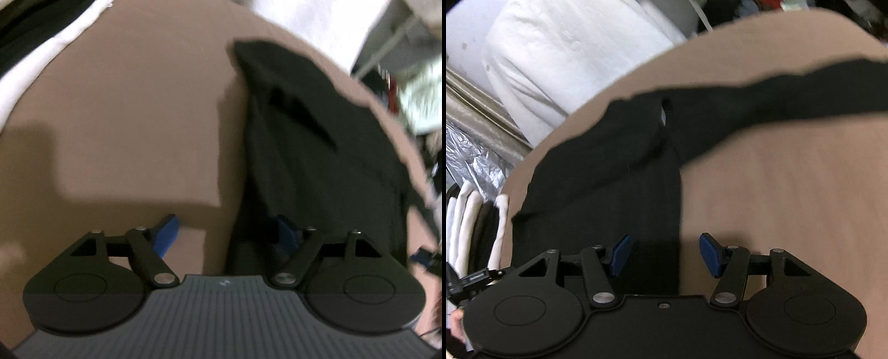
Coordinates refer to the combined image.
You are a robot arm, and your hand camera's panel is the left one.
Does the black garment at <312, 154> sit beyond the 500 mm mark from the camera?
Nope
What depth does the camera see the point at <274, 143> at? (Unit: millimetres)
Around 200 mm.
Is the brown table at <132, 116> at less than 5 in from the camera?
Nope
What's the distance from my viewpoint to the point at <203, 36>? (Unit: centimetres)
Looks like 24.1 cm.
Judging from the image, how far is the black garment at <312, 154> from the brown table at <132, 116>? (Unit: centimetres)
Around 18.6 cm.
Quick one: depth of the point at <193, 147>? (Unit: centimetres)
Depth: 16.8 cm.
